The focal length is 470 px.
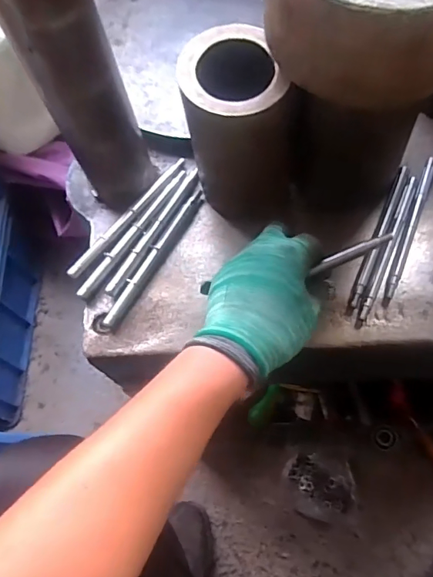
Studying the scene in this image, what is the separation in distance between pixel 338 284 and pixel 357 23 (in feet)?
0.72

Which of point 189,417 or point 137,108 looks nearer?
point 189,417

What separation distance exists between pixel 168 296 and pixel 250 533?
504mm

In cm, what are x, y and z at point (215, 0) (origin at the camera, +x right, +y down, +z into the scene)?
(0.5, -31.2, 58.4)

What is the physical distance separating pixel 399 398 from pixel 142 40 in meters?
0.62

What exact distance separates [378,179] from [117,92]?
0.799 ft

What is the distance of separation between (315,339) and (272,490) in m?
0.45

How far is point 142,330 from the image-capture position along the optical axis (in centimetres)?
44.8

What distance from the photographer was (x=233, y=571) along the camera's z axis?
2.353ft

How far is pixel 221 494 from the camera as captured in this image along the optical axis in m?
0.78

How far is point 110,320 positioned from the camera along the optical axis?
0.45 metres

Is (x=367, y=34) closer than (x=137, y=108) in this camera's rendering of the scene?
Yes

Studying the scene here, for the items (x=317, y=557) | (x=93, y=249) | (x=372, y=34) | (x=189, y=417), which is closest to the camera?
(x=372, y=34)

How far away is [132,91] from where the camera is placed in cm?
54.8

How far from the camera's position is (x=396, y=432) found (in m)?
0.76

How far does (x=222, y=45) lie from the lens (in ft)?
1.32

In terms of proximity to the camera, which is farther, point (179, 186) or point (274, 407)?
point (274, 407)

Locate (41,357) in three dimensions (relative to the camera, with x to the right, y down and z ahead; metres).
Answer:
(-0.319, 0.136, 0.913)

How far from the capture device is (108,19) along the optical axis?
0.59 metres

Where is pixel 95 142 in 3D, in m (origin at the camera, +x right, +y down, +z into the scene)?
(-0.095, -0.114, 0.427)

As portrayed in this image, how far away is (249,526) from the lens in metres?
0.75

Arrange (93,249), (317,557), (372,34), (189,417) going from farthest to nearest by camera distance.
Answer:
(317,557), (93,249), (189,417), (372,34)

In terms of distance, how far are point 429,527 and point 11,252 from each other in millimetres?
867
